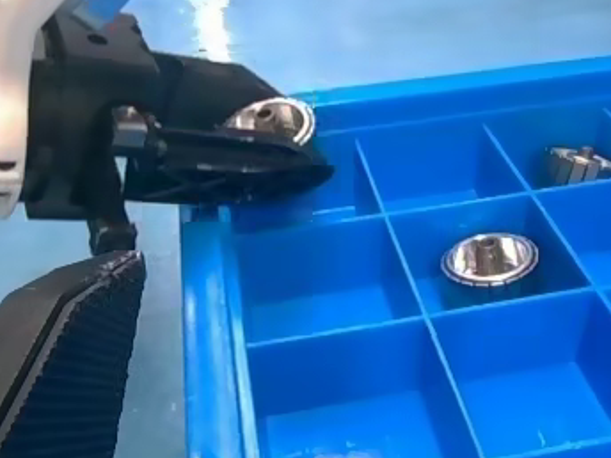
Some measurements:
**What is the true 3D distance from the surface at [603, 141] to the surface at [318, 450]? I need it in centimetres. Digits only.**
16.9

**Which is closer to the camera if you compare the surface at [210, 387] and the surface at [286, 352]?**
surface at [210, 387]

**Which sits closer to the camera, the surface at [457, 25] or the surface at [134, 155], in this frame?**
surface at [134, 155]

